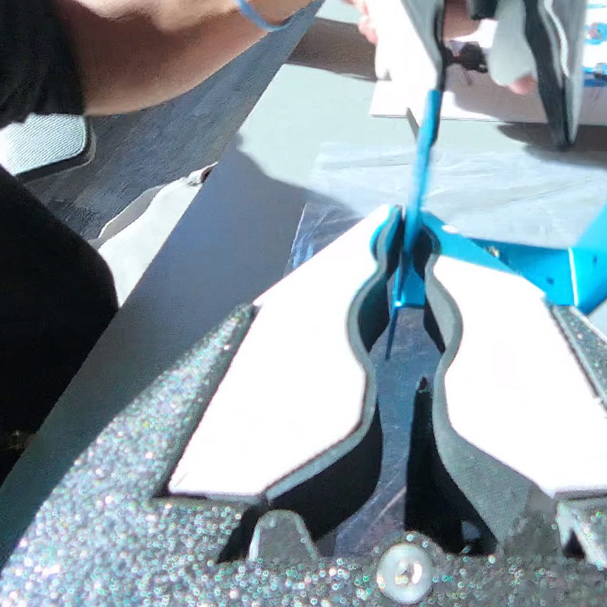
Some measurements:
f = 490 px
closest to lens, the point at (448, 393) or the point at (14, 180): The point at (448, 393)
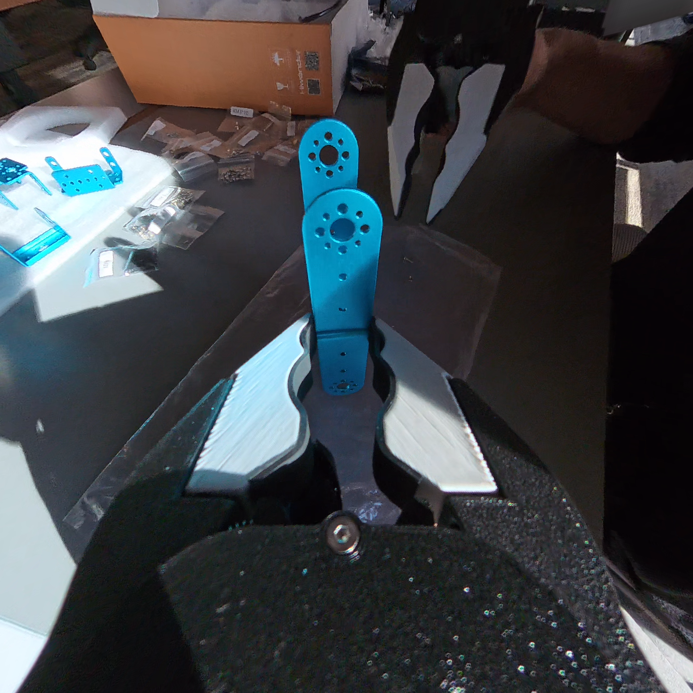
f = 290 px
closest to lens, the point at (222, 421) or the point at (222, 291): The point at (222, 421)
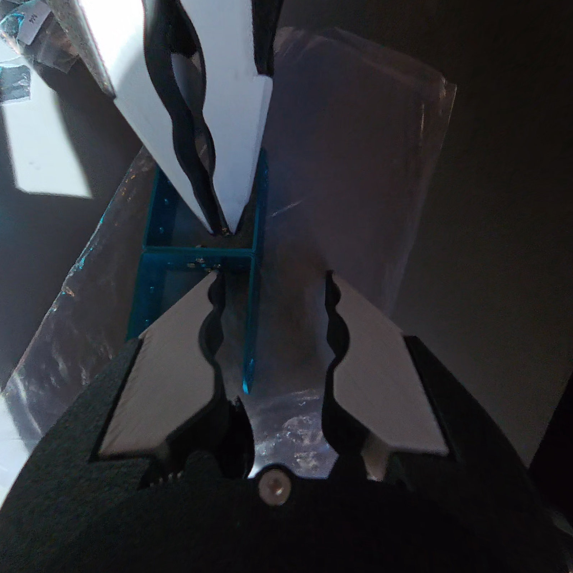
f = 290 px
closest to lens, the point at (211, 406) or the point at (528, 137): The point at (211, 406)
